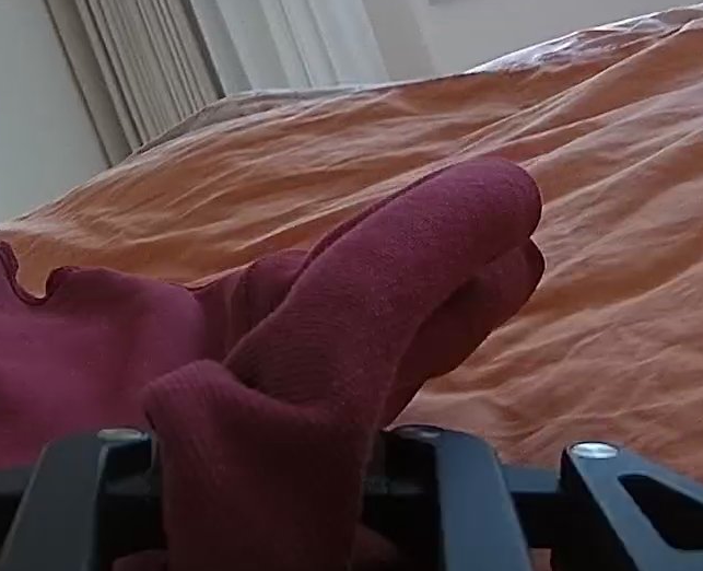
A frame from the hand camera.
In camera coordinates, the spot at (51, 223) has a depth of 27.9 in.
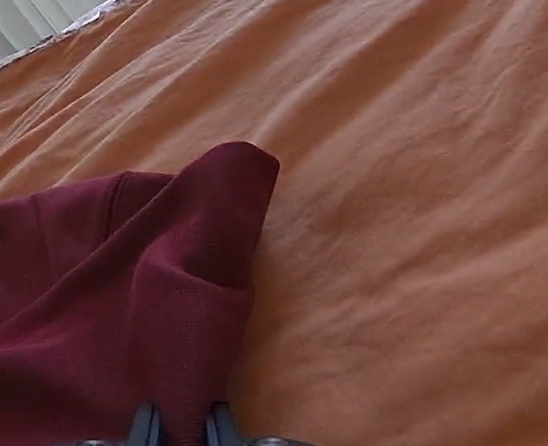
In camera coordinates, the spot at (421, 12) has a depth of 10.8 in.
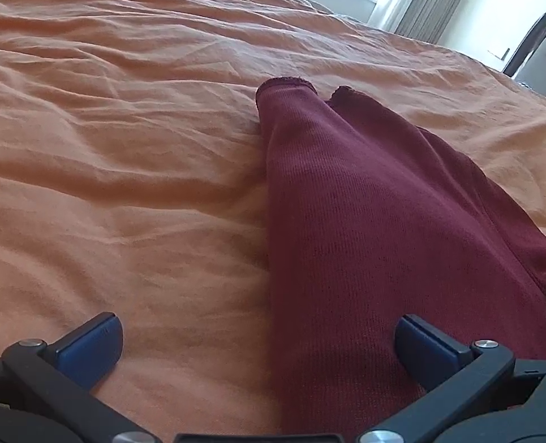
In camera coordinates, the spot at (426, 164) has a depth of 10.1 in.
